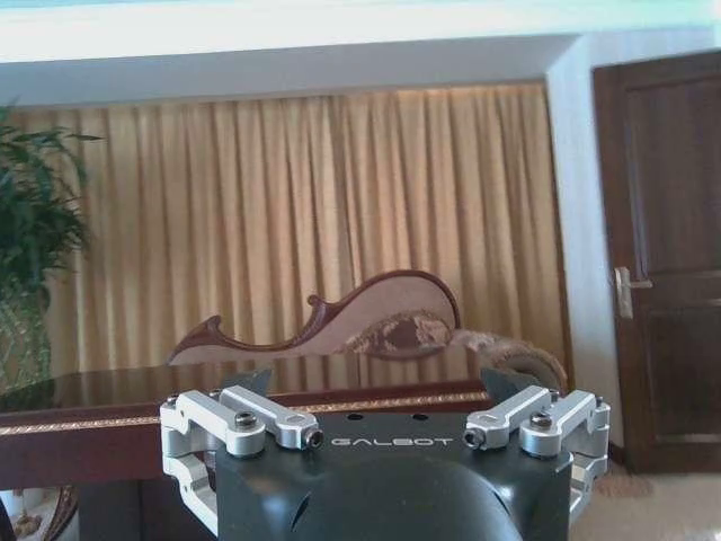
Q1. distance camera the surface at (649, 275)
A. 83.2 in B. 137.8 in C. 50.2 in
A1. A

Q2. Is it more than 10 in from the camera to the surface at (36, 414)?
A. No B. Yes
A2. B

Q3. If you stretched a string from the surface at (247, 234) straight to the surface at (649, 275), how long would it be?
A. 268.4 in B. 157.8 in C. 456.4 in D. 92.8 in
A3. D

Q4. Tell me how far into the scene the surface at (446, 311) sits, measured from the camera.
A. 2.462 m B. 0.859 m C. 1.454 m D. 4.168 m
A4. A

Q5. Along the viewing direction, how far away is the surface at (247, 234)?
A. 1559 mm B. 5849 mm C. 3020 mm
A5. C

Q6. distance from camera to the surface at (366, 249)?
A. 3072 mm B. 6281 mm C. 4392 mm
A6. A

